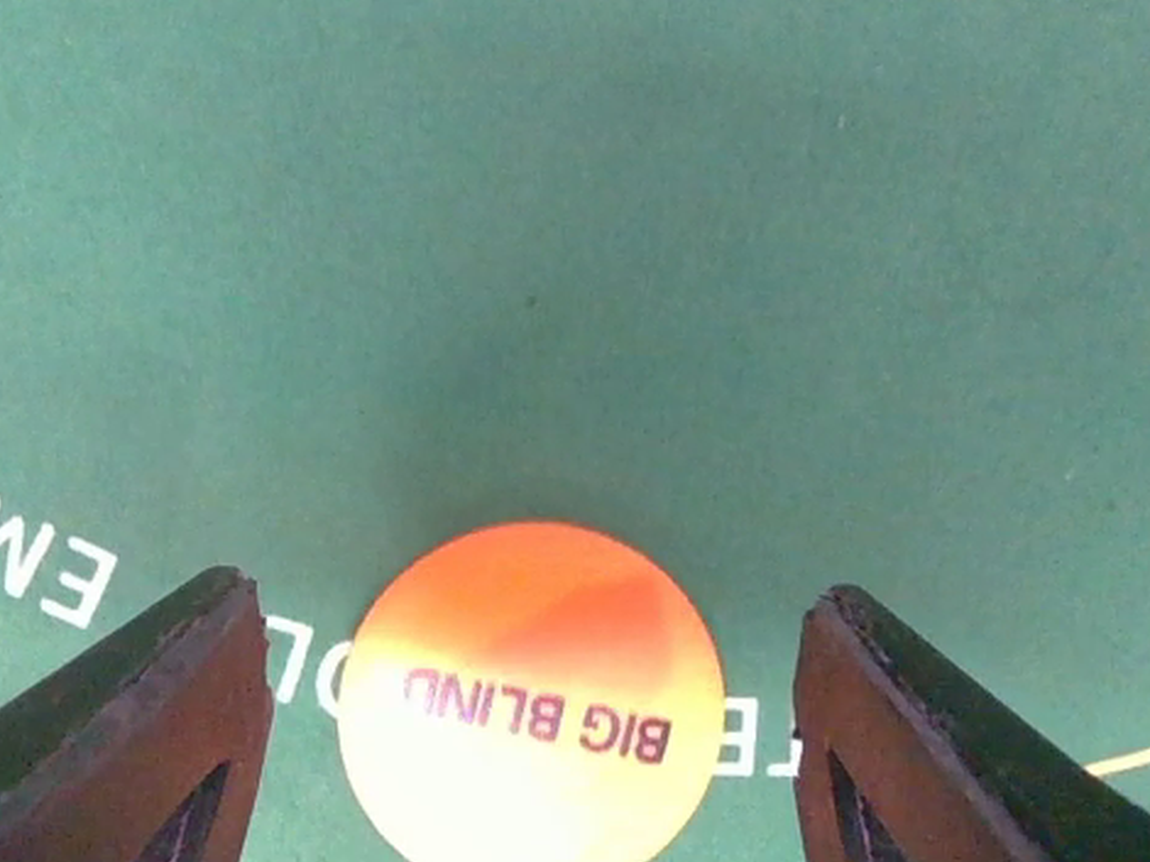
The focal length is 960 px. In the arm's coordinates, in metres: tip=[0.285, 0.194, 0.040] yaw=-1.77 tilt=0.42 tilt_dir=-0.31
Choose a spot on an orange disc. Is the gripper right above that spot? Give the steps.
Orange disc: at (534, 694)
Spot straight below the gripper: (533, 555)
Offset right in the picture ≈ 0.000 m
Offset up in the picture ≈ -0.017 m
Picture right, in the arm's axes = (cos(yaw), sin(yaw)) = (cos(-1.77), sin(-1.77)) = (-0.198, -0.980)
Picture up, in the arm's axes = (-sin(yaw), cos(yaw)) = (0.980, -0.198)
Move = offset right × picture right + offset up × picture up = 0.000 × (-0.198, -0.980) + (-0.017) × (0.980, -0.198) = (-0.017, 0.003) m
New position = tip + move = (0.285, 0.194) + (-0.017, 0.003) = (0.268, 0.197) m
Length of the move = √((-0.017)² + 0.003²) = 0.017 m
Lined up (within 0.02 m)? 0.017 < 0.02, so yes
